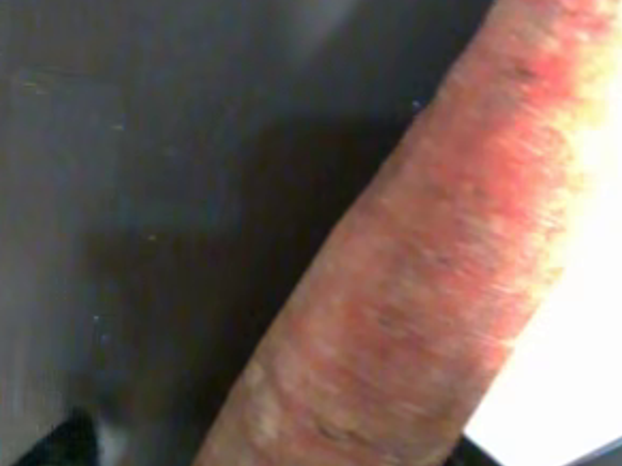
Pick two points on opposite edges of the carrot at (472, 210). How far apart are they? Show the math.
Physical span ≈ 2.0 cm
Edge pixels: (390, 160), (561, 265)
Span in the image = √((561 - 390)² + (265 - 160)²) = 201 px
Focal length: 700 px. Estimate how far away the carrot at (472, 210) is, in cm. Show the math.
Depth = focal length × physical span / span in the image = 700 × 2.0 / 201 = 7.0 cm
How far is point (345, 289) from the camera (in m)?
0.072
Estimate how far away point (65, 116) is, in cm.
7.6
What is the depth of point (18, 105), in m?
0.075
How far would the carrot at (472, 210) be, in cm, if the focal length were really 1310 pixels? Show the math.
Depth = focal length × physical span / span in the image = 1310 × 2.0 / 201 = 13.0 cm
